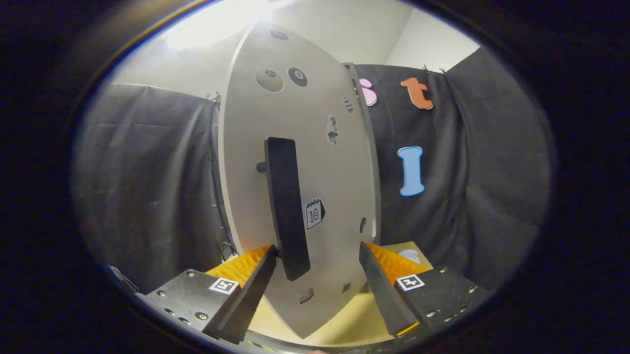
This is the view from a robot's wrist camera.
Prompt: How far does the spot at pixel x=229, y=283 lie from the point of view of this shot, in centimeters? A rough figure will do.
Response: Its depth is about 6 cm.

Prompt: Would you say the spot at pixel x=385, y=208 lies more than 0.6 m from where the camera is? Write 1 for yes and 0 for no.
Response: 1

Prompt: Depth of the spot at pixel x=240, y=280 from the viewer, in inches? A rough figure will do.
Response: It's roughly 3 in from the lens.

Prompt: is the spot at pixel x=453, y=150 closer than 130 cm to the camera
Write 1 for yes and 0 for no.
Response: 1

